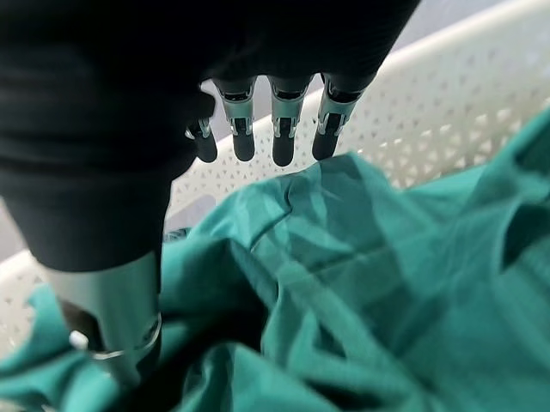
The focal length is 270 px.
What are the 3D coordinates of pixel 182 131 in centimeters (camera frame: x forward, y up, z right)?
(6.1, 1.9, -1.8)

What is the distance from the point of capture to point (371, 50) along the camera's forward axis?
70 millimetres

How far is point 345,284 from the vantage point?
0.404ft

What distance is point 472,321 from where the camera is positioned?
103 millimetres

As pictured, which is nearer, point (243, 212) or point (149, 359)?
point (149, 359)

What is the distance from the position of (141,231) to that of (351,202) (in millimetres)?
116

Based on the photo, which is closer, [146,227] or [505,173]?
[146,227]

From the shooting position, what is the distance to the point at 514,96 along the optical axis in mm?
179

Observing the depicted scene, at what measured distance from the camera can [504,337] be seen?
0.097m

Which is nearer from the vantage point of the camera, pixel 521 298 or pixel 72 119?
pixel 72 119

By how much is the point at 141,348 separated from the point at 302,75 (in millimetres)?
90

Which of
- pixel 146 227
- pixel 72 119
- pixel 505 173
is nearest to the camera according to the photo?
pixel 72 119

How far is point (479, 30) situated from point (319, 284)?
0.187m

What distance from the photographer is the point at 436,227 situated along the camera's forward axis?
12.8 centimetres

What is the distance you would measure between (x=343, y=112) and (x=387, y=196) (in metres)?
0.054

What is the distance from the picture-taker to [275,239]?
0.486 ft

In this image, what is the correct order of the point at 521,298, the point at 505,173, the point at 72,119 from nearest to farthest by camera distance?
the point at 72,119
the point at 521,298
the point at 505,173

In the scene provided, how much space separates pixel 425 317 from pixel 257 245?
0.269 feet

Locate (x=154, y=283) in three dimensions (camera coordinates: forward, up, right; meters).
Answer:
(0.076, -0.019, -0.030)

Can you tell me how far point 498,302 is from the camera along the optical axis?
100 millimetres

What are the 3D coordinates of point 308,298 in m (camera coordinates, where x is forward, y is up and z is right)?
(0.119, -0.035, 0.021)

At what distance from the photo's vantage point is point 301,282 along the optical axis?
0.123 meters

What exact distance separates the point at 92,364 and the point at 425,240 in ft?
0.528
